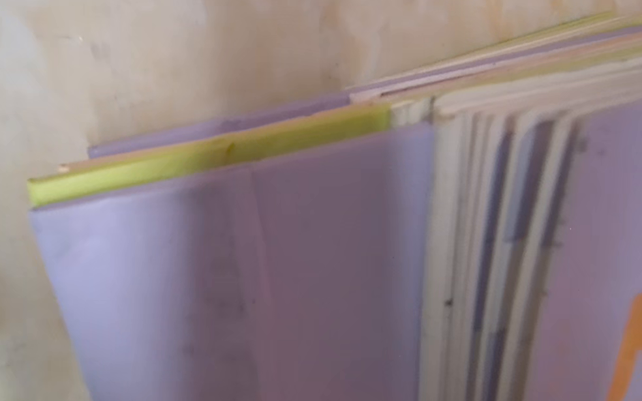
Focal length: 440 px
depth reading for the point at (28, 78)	0.105 metres
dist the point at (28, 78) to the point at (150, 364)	0.078 metres
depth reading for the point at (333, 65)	0.155 metres
